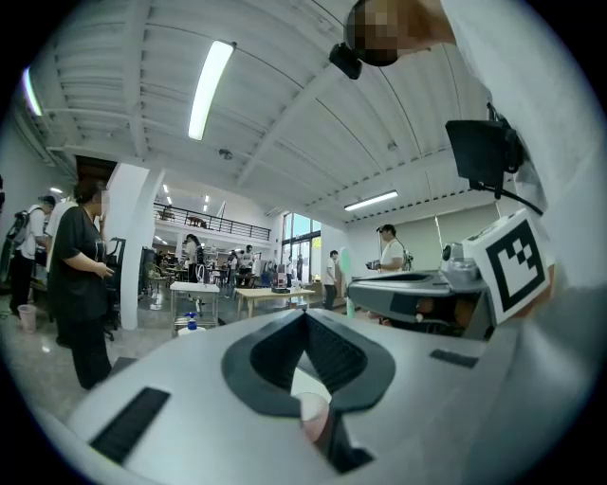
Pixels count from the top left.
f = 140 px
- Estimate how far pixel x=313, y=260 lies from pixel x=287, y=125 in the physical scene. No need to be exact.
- Approximately 123 inches
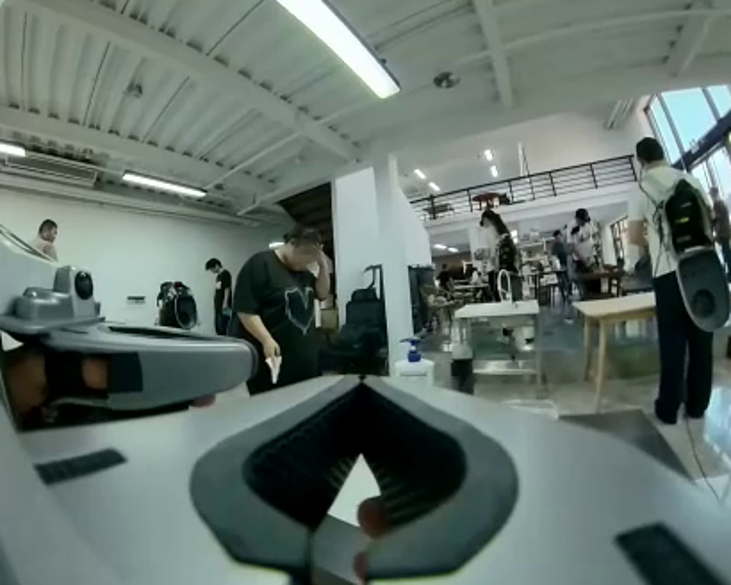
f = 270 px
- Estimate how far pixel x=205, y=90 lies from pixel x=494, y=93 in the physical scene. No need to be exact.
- Approximately 98 inches
